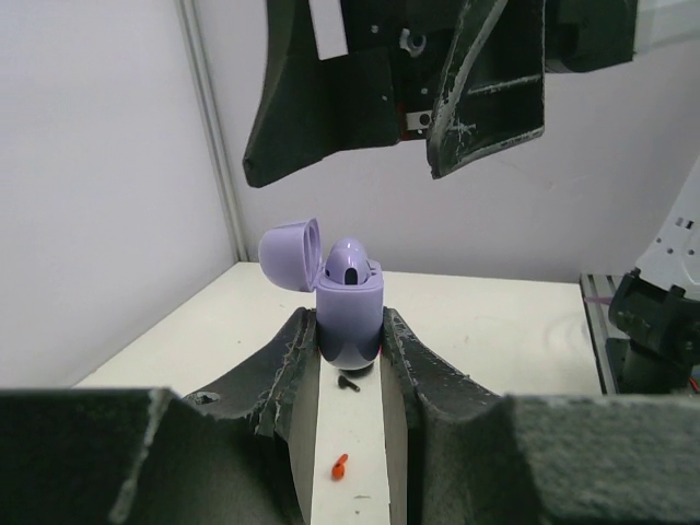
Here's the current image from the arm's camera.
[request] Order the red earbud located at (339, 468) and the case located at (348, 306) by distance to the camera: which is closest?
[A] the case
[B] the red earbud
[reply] A
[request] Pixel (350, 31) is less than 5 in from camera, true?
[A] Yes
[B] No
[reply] B
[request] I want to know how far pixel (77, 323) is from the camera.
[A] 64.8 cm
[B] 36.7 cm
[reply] A
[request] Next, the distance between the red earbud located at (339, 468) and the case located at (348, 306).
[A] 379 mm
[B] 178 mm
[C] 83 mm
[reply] A
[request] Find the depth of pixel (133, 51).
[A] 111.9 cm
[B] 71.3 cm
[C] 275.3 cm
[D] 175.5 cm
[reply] B
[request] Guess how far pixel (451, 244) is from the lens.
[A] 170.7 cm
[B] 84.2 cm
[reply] B
